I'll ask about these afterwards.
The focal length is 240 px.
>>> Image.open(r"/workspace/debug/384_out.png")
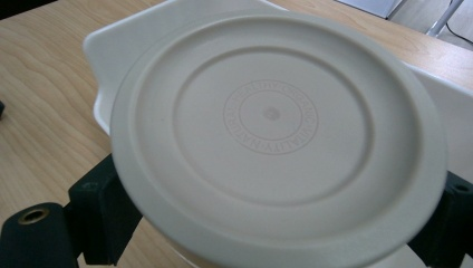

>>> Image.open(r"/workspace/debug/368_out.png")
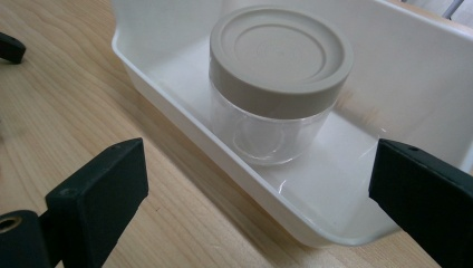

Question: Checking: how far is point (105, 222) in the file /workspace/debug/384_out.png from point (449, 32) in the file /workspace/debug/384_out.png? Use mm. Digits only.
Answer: 2076

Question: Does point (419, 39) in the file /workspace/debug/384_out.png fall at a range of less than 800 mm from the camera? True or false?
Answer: True.

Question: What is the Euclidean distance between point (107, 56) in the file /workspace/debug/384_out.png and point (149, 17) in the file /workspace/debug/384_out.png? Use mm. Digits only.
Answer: 44

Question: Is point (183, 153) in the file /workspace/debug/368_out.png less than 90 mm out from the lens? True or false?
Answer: False.

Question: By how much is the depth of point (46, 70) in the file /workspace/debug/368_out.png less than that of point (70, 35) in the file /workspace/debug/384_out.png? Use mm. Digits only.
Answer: 70

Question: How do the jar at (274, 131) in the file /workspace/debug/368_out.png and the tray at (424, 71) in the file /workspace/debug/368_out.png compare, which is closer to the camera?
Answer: jar

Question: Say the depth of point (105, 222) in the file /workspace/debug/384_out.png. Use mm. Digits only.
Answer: 66

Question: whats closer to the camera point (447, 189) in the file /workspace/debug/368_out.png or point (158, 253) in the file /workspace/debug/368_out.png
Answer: point (447, 189) in the file /workspace/debug/368_out.png

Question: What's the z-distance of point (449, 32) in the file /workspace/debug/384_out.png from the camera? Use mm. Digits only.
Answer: 1494

